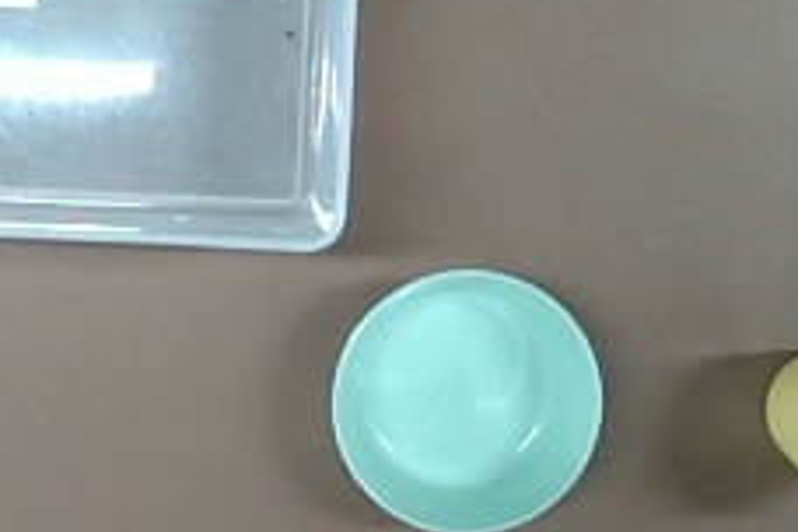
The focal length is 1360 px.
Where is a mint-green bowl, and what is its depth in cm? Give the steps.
Location: (467, 400)
Edge pixels: (334, 402), (600, 402)
Apparent span = 600 - 334 = 266 px
Actual span ≈ 12.3 cm
Depth = focal length × actual span / apparent span = 1360 × 12.3 / 266 = 62.9 cm
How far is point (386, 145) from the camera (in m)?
0.636
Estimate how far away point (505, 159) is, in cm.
63.7
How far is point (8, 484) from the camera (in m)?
0.656
